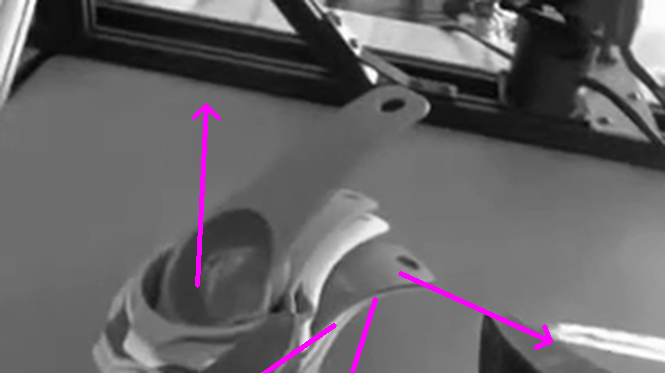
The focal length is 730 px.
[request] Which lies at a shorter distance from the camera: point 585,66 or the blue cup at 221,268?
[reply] The blue cup at 221,268.
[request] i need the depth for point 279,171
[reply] 27.9 centimeters.
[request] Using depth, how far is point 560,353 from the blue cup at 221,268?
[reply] 19.3 centimeters.
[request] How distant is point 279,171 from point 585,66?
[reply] 31.4 centimeters.
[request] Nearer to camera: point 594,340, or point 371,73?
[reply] Point 594,340.
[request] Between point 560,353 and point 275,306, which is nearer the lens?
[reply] Point 560,353.
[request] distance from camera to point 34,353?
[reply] 32.6 centimeters.
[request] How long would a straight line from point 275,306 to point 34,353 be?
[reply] 12.9 centimeters.
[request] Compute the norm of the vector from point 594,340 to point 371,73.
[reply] 26.5 centimeters.
